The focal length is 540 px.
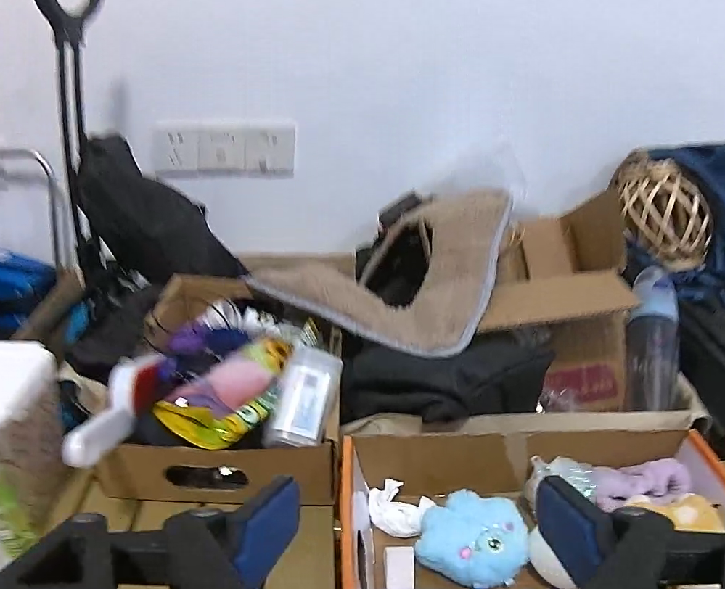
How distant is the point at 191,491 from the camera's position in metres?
0.423

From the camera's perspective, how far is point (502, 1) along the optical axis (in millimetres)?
822

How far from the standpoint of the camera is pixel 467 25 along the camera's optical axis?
83.9 cm

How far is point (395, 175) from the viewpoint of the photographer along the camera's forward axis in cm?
94.1

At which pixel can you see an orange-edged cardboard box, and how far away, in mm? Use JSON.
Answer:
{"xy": [350, 521], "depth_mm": 336}

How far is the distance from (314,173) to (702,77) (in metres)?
0.781

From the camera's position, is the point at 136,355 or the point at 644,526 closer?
the point at 644,526

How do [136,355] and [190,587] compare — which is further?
[136,355]

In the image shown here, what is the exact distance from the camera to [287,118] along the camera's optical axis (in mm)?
898

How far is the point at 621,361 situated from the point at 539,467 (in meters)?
0.295

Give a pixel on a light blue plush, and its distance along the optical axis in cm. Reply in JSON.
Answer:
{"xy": [473, 540], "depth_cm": 35.6}

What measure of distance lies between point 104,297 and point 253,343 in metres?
0.260

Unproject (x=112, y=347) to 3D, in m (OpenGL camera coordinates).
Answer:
(-0.285, -0.053, -0.568)

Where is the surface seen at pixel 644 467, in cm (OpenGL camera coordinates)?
(24.0, -14.5, -40.0)

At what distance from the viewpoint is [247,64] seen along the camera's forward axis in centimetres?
85.7

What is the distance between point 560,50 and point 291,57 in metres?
0.467

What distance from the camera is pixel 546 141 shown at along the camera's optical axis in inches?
36.15

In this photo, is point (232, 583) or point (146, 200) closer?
point (232, 583)

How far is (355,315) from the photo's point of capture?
1.920 ft
